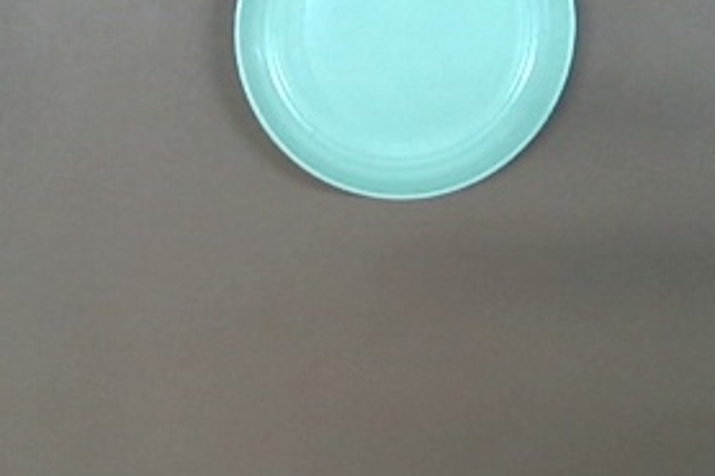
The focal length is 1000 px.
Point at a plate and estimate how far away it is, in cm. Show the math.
Location: (405, 1)
Opposite edges: (235, 28), (574, 28)
Span in the image = 574 - 235 = 339 px
Actual span ≈ 20.0 cm
Distance = focal length × actual span / span in the image = 1000 × 20.0 / 339 = 59.0 cm
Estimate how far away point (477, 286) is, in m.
0.644
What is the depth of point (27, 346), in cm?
66.7
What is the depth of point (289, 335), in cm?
65.7
